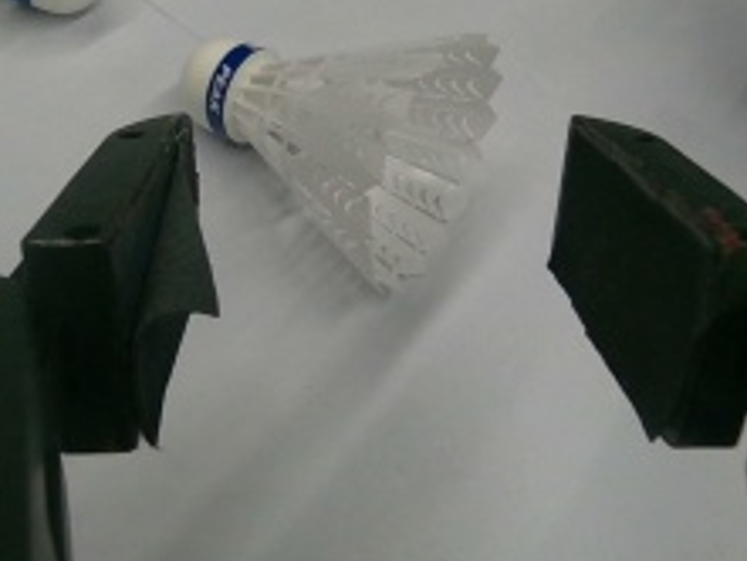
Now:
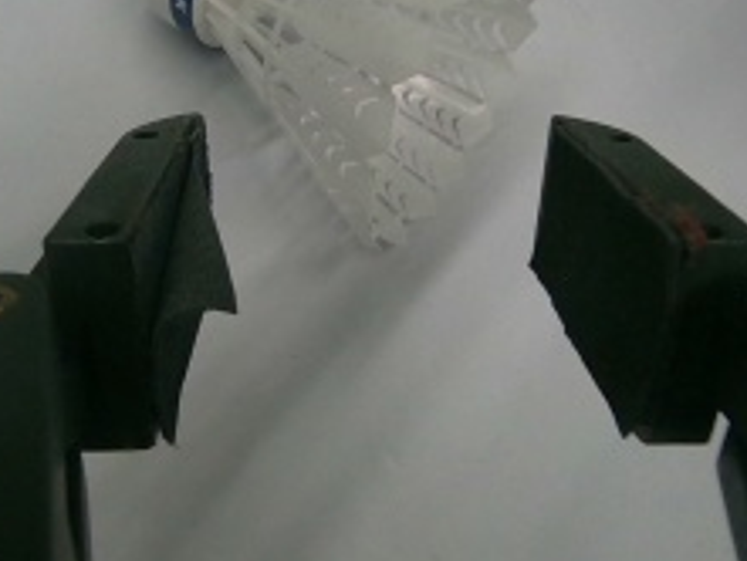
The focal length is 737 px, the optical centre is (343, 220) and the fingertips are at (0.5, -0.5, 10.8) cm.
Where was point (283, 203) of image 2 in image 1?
[297, 265]
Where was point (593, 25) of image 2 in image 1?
[546, 128]
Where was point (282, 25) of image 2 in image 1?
[296, 116]
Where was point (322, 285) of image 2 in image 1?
[333, 329]
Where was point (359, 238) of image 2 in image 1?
[363, 285]
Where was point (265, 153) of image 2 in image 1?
[281, 226]
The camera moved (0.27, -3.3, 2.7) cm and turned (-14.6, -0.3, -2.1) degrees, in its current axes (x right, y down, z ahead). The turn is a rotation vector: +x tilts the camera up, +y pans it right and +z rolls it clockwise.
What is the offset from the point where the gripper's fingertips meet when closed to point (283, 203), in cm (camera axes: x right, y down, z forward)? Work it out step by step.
Match in image 1: (297, 265)
Lens distortion: small
Corrected for the turn = (297, 265) rotated by (14.6, 0.3, 2.1) degrees = (302, 74)
Shift in y = 74 - 203 = -129 px
Pixels from centre = 74 - 220 = -146 px
Depth = (focal length × move down - pixels from centre × move ahead) / shift = (737 × (-3.3) - (-146) × 2.7) / (-129) = (-2432.1 - (-394.2)) / (-129) = -2037.9 / (-129) = 15.8 cm
Right of the camera = (x - centre x) × depth / focal length = (283 - 343) × 15.8 / 737 = -1.3 cm
Down from the camera = (y - centre y) × depth / focal length = (203 - 220) × 15.8 / 737 = -0.4 cm
From the fingertips = (right, down, depth) - fingertips = (-1.3, -0.4, 15.8) - (0.5, -0.5, 10.8) = (-1.8, 0.1, 5.0) cm
Between the fingers? no
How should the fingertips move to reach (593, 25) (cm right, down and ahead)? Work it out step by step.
Match in image 1: (546, 128)
Lens distortion: small
Corrected for the turn = (546, 128) rotated by (14.6, 0.3, 2.1) degrees = (571, -65)
Shift in y = -65 - 25 = -90 px
Pixels from centre = -65 - 220 = -285 px
Depth = (focal length × move down - pixels from centre × move ahead) / shift = (737 × (-3.3) - (-285) × 2.7) / (-90) = (-2432.1 - (-769.5)) / (-90) = -1662.6 / (-90) = 18.5 cm
Right of the camera = (x - centre x) × depth / focal length = (593 - 343) × 18.5 / 737 = 6.3 cm
Down from the camera = (y - centre y) × depth / focal length = (25 - 220) × 18.5 / 737 = -4.9 cm
From the fingertips = (right, down, depth) - fingertips = (6.3, -4.9, 18.5) - (0.5, -0.5, 10.8) = (5.8, -4.4, 7.7) cm
Between the fingers? no
